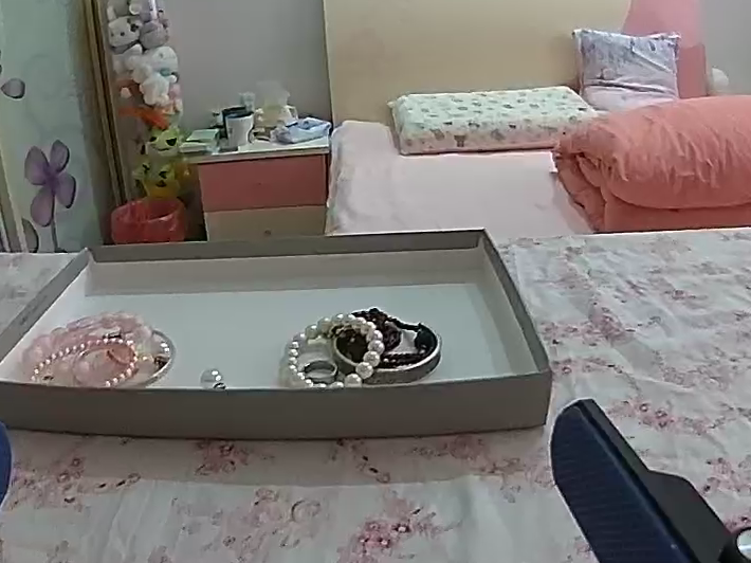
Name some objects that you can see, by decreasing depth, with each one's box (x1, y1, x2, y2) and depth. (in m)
1. red trash bin: [110, 198, 187, 244], 2.254 m
2. pink nightstand: [190, 139, 329, 241], 2.249 m
3. pillow: [574, 30, 680, 111], 2.107 m
4. pillow: [390, 86, 597, 153], 1.938 m

